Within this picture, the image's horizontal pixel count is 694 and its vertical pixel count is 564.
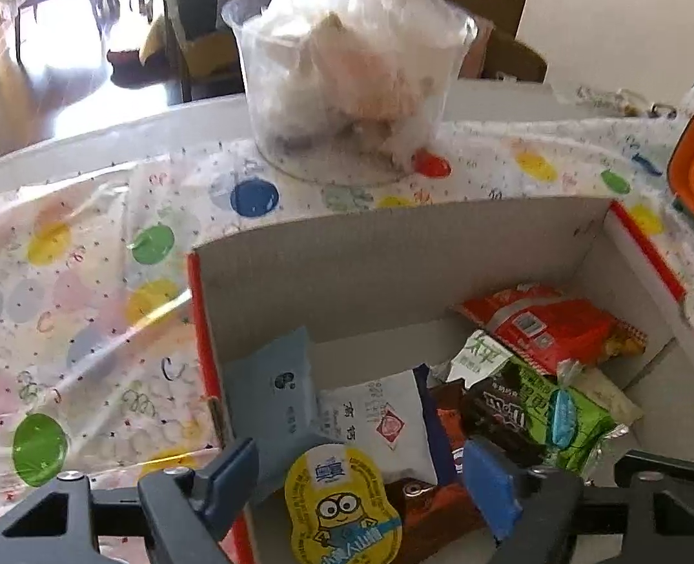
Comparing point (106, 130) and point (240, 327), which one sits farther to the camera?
point (106, 130)

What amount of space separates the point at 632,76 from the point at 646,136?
365mm

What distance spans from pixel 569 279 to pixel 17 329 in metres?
0.438

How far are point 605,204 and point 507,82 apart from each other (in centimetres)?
42.5

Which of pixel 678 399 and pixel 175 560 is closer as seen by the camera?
pixel 175 560

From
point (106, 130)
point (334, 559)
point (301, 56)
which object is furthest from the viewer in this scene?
point (106, 130)

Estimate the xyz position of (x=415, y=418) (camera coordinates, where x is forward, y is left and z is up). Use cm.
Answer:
(23.0, -3.4, -6.7)

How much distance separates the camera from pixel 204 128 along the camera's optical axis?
49.7 cm

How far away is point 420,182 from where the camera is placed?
1.485ft

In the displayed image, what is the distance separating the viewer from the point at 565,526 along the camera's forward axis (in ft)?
0.235

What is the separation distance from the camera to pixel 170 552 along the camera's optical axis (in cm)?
6.5

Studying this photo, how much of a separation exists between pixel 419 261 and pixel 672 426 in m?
0.203

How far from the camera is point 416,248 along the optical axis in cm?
28.7

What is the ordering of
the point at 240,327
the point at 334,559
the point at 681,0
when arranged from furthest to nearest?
the point at 681,0
the point at 240,327
the point at 334,559

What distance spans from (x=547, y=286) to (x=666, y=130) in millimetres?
452

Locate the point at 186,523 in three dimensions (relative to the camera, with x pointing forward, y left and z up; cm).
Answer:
(7.5, 2.9, -4.2)

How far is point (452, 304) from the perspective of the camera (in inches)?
13.24

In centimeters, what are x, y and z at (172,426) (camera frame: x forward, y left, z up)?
(28.0, 11.1, -8.9)

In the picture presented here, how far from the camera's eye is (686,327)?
241mm

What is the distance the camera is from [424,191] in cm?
44.4

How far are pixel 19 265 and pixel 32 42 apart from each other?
3490 millimetres

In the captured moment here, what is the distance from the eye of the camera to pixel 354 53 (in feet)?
1.088

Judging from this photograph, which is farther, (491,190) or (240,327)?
(491,190)
